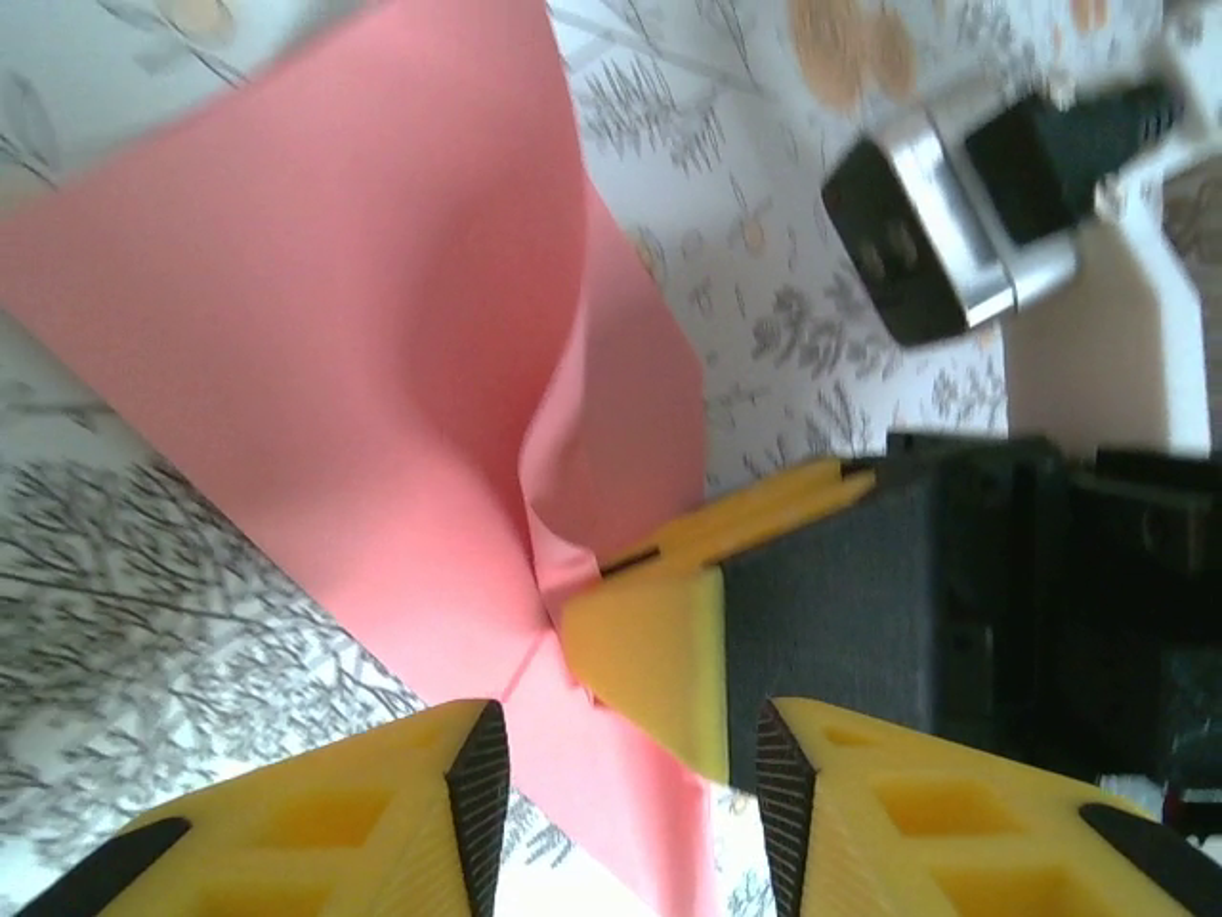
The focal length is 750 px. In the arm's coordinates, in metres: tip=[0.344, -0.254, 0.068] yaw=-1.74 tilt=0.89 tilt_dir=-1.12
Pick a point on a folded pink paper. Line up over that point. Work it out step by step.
Folded pink paper: at (380, 325)
Spot straight below the gripper: (422, 662)
Error right in the image ≈ -0.008 m
Error up in the image ≈ 0.058 m
Image right, in the arm's axes = (cos(yaw), sin(yaw)) = (cos(-1.74), sin(-1.74)) = (-0.168, -0.986)
Image up, in the arm's axes = (-sin(yaw), cos(yaw)) = (0.986, -0.168)
Move = error right × image right + error up × image up = -0.008 × (-0.168, -0.986) + 0.058 × (0.986, -0.168) = (0.059, -0.002) m
Goal = tip + move = (0.344, -0.254) + (0.059, -0.002) = (0.403, -0.256) m
Distance to move = √(0.059² + (-0.002)²) = 0.059 m
Already lined up (within 0.02 m)? 0.059 ≥ 0.02, so no
